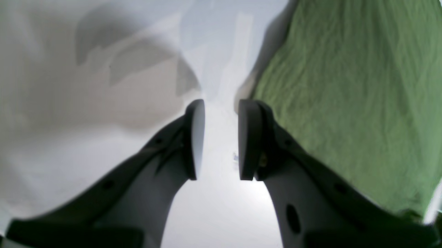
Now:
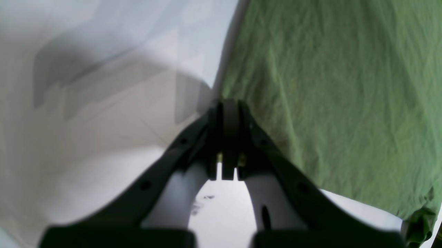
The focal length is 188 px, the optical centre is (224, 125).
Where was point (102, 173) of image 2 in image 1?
hidden
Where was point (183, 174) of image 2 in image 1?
on the gripper
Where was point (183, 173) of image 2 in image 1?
on the gripper
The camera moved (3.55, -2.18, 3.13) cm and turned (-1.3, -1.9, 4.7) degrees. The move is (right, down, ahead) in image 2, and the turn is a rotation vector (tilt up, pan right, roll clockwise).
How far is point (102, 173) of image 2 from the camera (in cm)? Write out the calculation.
Same point in image 1: hidden, so can't triangulate
Depth by eye ≈ 11.2 cm
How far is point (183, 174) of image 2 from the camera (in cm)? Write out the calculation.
Same point in image 1: it moves with the camera, so can't triangulate
Depth by eye ≈ 7.7 cm
